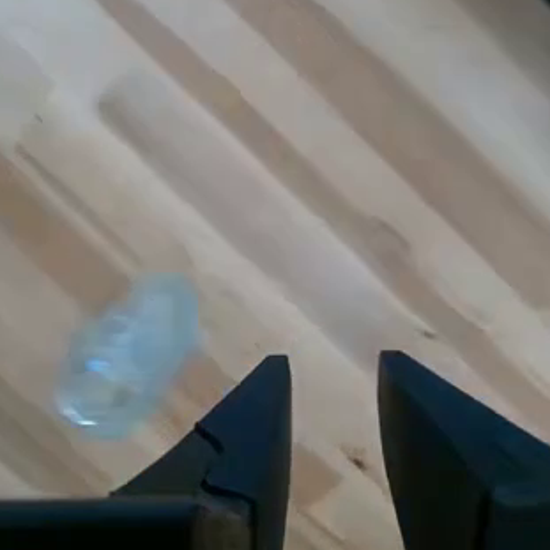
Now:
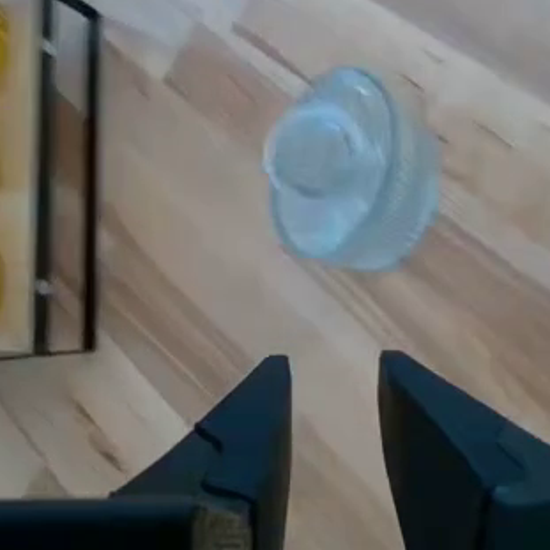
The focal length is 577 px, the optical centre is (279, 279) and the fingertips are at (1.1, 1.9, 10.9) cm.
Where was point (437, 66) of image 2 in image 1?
[201, 240]
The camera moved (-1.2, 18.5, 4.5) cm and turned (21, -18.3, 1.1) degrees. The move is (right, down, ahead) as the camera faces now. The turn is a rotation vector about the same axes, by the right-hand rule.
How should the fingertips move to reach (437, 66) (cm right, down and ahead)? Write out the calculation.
Same point in image 1: (201, 240)
Lens distortion: small
With the camera's turn undone = (201, 240) rotated by (-21, 18.3, -1.1) degrees = (391, 459)
Disparity in y = 459 - 66 = 393 px
Pixels from centre = 459 - 279 = 180 px
Depth = (focal length * move down - pixels from centre * move ahead) / disparity = (577 * 18.5 - 180 * 4.5) / 393 = (10674.5 - 810) / 393 = 9864.5 / 393 = 25.1 cm
Right of the camera = (x - centre x) * depth / focal length = (437 - 279) * 25.1 / 577 = 6.9 cm
Down from the camera = (y - centre y) * depth / focal length = (66 - 279) * 25.1 / 577 = -9.3 cm
From the fingertips = (right, down, depth) - fingertips = (6.9, -9.3, 25.1) - (1.1, 1.9, 10.9) = (5.8, -11.2, 14.2) cm
Between the fingers? no
